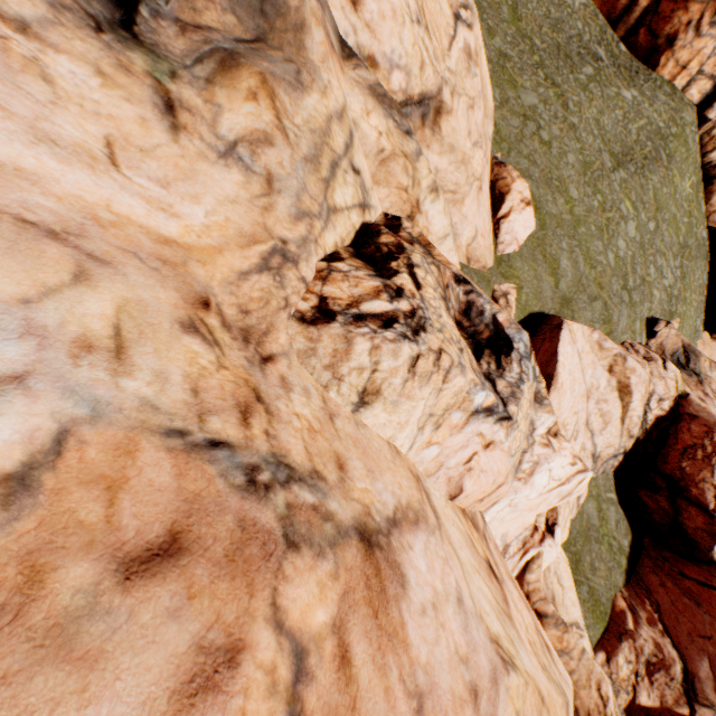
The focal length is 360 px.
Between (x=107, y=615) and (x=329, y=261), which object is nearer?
(x=107, y=615)

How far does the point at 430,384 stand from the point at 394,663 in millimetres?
3170

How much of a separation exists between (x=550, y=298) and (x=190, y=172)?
13.8m

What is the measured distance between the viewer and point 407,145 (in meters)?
8.13

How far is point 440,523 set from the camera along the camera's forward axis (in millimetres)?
4438

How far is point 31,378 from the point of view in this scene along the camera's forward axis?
7.07 feet

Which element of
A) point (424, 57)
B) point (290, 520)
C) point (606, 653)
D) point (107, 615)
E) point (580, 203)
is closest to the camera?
point (107, 615)

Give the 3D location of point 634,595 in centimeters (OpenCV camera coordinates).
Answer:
(1083, 930, 1400)

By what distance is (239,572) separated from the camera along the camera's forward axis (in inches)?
83.6

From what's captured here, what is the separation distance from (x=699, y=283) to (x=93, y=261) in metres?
34.5

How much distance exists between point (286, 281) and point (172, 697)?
4.18 m

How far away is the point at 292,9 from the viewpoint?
6066 millimetres

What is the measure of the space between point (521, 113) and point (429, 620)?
2054 centimetres

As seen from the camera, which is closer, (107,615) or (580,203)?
(107,615)

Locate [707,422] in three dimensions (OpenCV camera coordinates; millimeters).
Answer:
(15488, 2850, 15859)

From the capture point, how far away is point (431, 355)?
4957 mm

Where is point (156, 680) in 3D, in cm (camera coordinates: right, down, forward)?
(-90, 143, 159)

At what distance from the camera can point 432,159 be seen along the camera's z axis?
34.8 ft

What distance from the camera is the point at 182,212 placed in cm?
427

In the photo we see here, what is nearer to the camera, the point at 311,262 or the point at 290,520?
the point at 290,520

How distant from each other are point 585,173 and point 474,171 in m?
10.6

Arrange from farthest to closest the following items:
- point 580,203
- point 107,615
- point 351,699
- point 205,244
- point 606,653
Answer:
point 580,203 > point 606,653 > point 205,244 > point 351,699 > point 107,615

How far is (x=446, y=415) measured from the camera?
206 inches
